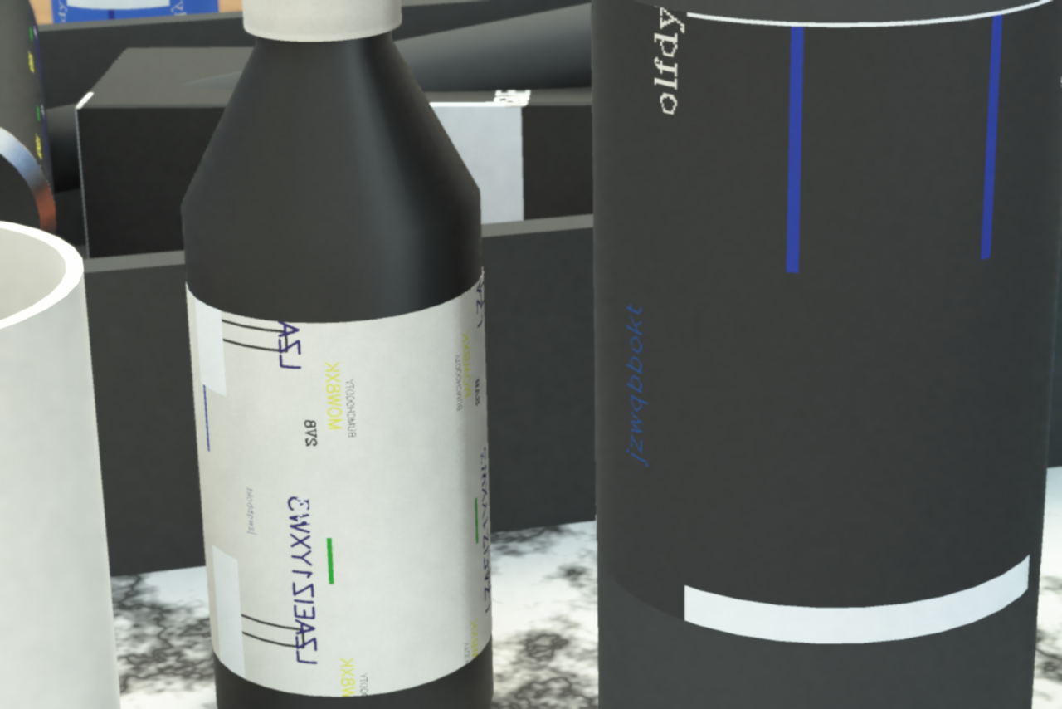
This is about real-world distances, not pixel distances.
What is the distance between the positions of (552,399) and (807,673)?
0.148 meters

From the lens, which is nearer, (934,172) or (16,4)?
(934,172)

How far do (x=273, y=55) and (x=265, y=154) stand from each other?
0.019 metres

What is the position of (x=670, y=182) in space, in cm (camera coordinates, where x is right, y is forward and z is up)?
(2.5, 42.7, 3.0)

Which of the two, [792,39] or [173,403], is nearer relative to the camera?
[792,39]

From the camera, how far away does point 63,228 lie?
795 mm

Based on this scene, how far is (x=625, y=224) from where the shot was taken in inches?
17.34

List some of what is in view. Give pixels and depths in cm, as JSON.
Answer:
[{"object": "bottle", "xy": [339, 377], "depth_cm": 45.8}]

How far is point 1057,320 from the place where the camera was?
605mm

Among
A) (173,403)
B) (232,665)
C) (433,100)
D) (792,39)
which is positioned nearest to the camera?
(792,39)

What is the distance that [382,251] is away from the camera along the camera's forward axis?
45.1cm

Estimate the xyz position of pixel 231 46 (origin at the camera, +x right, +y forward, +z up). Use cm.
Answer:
(-9.7, 78.7, 9.9)

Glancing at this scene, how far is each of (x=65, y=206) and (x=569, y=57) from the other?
0.639ft

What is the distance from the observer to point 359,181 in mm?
451

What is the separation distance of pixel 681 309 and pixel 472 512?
0.076 m

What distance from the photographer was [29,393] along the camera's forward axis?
43.0cm

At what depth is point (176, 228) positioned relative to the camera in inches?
27.61

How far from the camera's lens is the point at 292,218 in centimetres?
44.9
